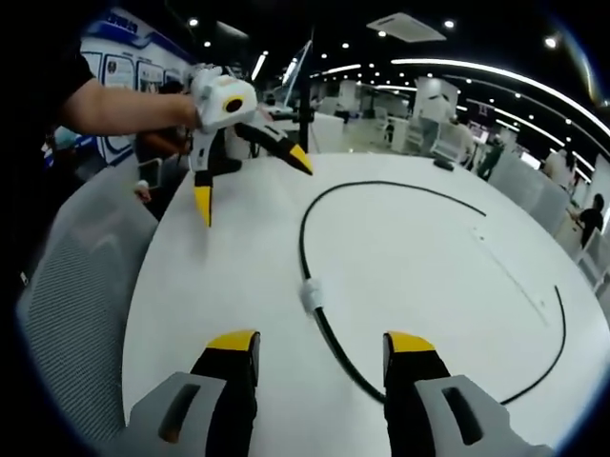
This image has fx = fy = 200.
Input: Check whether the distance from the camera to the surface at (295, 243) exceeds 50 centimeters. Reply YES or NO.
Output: NO
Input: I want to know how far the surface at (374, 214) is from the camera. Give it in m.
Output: 0.348 meters
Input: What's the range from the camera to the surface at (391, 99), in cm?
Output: 405.0 centimeters
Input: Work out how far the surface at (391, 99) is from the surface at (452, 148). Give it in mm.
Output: 2968 millimeters
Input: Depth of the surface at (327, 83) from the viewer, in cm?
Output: 440.2 centimeters
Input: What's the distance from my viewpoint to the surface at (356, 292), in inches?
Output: 8.4 inches
